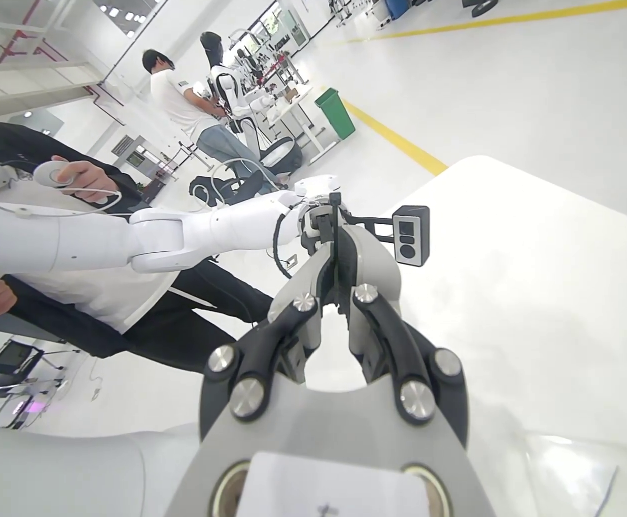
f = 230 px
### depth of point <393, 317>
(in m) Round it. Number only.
0.08

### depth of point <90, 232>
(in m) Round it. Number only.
0.39

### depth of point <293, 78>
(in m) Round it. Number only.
4.95

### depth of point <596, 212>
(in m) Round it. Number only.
0.30

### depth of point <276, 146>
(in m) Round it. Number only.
2.86

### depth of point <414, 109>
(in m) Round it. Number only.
1.99

